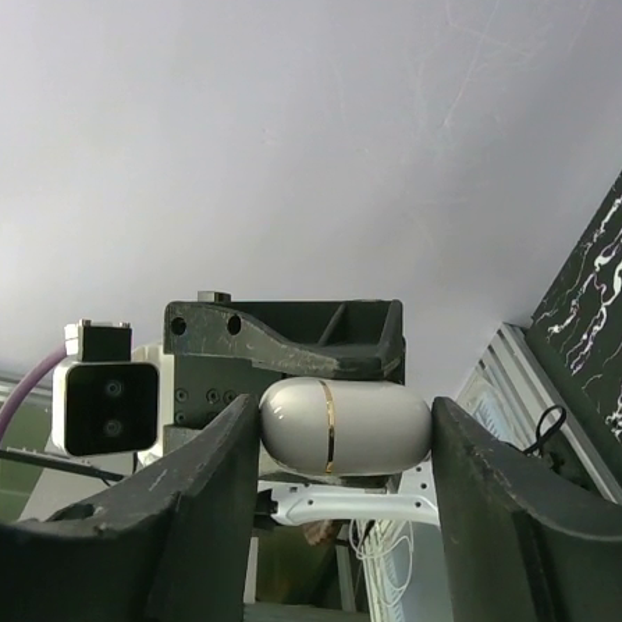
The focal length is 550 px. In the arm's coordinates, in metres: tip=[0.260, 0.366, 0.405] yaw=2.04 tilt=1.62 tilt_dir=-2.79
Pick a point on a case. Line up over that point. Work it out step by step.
Case: pixel (345, 425)
Spot straight below the gripper: right of the picture
Error right in the picture ≈ 0.010 m (measured in the arm's xy plane; from this camera angle, the point appears left of the landing spot)
Error up in the picture ≈ -0.017 m
Picture right, in the arm's axes = (cos(yaw), sin(yaw)) = (cos(2.04), sin(2.04)) = (-0.452, 0.892)
Picture up, in the arm's axes = (-sin(yaw), cos(yaw)) = (-0.892, -0.452)
Move = error right · picture right + error up · picture up = 0.010 · (-0.452, 0.892) + (-0.017) · (-0.892, -0.452) = (0.011, 0.017) m
Target = tip + move = (0.260, 0.366) + (0.011, 0.017) = (0.271, 0.383) m
Length of the move = √(0.011² + 0.017²) = 0.02025 m
Lined up to begin with (within 0.02 m)? 0.02025 ≥ 0.02, so no
